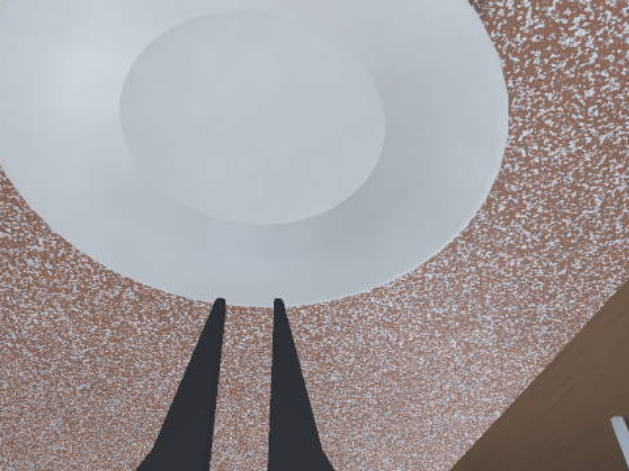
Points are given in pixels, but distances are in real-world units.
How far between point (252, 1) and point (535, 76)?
0.314ft

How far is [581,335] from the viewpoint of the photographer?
5.499ft

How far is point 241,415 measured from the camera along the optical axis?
0.395 m

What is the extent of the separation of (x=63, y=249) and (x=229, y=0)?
0.152 meters

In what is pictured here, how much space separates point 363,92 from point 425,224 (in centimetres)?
5.9

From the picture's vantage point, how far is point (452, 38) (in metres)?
0.142

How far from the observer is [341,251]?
0.731 ft

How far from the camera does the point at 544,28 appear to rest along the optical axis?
0.527 feet

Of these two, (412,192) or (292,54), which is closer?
(292,54)

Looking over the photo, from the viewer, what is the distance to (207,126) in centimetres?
18.3

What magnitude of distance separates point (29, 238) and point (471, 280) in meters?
0.212

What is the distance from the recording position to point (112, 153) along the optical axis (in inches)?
7.41

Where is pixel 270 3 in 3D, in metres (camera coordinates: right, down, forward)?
(-0.013, -0.066, 0.148)

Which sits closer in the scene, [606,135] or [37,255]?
[606,135]

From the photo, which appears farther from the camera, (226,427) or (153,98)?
(226,427)

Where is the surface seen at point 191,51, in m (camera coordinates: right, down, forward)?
(-0.038, -0.057, 0.161)

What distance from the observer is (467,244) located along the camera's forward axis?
24.0 cm

